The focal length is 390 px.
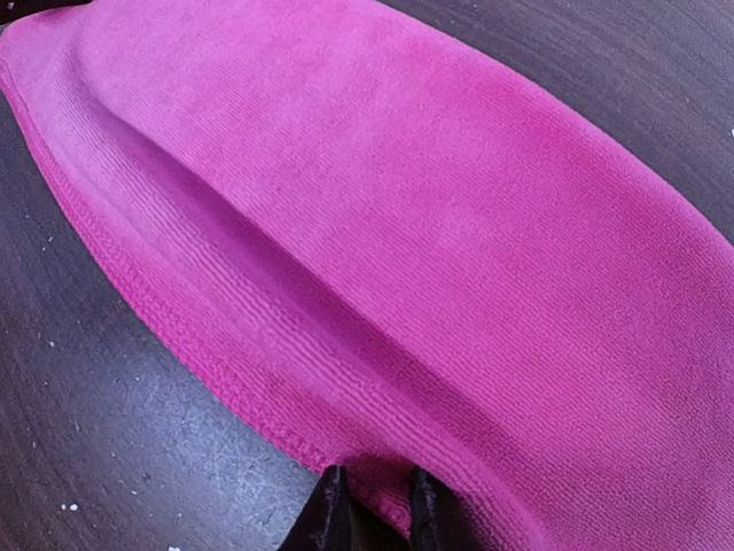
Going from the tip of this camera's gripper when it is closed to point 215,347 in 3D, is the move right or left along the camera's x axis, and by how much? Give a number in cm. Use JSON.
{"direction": "left", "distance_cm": 4.8}

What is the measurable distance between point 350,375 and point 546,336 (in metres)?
0.05

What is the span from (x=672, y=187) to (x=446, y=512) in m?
0.12

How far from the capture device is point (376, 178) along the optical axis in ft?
0.37

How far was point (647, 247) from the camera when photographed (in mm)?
98

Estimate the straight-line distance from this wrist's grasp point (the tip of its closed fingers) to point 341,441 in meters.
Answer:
0.01

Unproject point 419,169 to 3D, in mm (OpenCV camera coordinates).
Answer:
(14, -31, 111)

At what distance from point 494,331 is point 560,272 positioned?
26 mm

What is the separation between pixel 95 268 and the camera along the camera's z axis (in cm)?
12.1

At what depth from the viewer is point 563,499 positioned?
0.09 meters

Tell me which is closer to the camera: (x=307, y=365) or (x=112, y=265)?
(x=307, y=365)

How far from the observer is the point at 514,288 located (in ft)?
0.33

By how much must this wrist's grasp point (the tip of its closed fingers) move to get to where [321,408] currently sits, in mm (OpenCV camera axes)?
(-15, -19, 5)

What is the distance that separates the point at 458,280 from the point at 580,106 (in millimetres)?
80

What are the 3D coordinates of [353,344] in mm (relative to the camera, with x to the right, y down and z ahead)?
(-5, 19, 101)

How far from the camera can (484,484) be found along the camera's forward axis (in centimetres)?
8.8

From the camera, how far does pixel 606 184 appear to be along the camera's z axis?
104 millimetres

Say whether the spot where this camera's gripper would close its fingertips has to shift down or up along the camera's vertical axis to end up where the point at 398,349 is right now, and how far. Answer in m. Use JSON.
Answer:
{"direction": "up", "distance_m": 0.035}

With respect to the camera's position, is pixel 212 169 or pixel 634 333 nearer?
pixel 634 333

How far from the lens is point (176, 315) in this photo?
111 millimetres

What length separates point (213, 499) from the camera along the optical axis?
9.9 cm

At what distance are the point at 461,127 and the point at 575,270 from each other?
55 mm

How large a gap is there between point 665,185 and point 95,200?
20.3 cm

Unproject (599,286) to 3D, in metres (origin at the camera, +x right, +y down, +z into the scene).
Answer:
(0.065, 0.004, 0.098)

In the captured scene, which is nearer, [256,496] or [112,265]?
[256,496]
